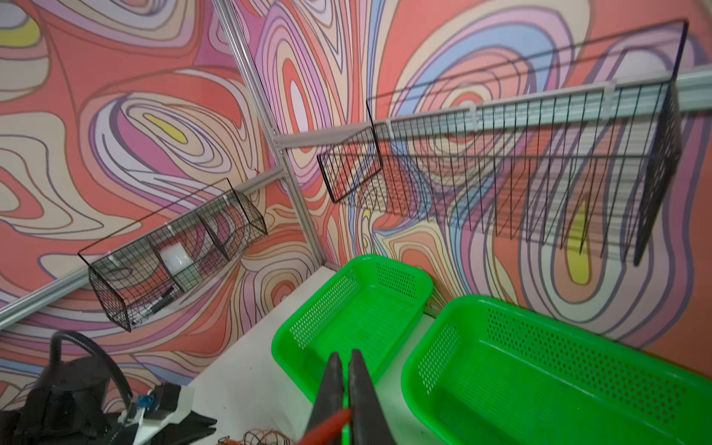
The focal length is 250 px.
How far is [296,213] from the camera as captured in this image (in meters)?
0.93

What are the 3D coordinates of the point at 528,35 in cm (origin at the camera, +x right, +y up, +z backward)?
(23.9, 22.2, -31.7)

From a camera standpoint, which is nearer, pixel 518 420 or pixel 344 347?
pixel 518 420

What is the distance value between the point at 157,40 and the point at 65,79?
0.20 metres

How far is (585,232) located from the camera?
1.203 ft

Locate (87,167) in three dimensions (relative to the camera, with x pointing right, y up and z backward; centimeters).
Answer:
(-56.5, 11.4, -55.3)

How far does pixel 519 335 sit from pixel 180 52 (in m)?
0.98

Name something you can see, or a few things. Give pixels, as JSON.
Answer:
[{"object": "red cable", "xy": [327, 425]}]

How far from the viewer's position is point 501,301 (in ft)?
1.65

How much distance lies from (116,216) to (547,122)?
0.85 m

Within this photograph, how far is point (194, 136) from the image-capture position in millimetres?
679

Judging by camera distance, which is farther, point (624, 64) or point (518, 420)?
point (518, 420)

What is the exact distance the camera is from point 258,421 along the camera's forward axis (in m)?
0.55

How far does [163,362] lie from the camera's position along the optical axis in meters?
0.71

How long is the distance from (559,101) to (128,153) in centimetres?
82.2

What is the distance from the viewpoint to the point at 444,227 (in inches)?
21.39

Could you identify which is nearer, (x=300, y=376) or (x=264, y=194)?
(x=300, y=376)

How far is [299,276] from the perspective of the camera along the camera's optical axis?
0.98 metres
